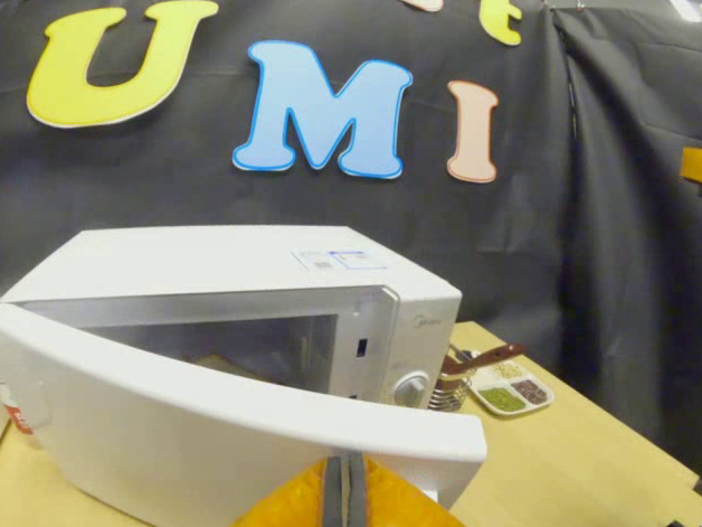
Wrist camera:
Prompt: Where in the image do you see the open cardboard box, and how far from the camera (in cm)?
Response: I'd need a view that shows the open cardboard box, and this one doesn't.

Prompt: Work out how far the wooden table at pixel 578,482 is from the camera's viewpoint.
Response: about 33.5 cm

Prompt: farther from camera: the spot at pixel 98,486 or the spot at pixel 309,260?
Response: the spot at pixel 309,260

